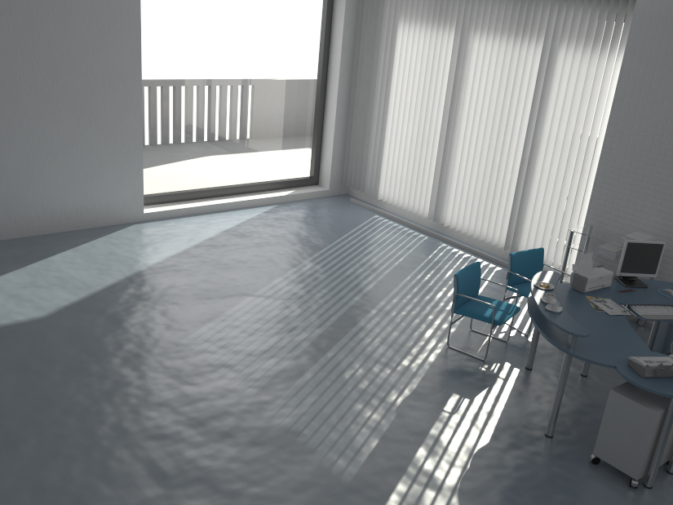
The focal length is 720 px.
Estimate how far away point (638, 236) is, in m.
7.169
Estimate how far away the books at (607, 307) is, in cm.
590.1
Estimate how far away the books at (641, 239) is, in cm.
718.1
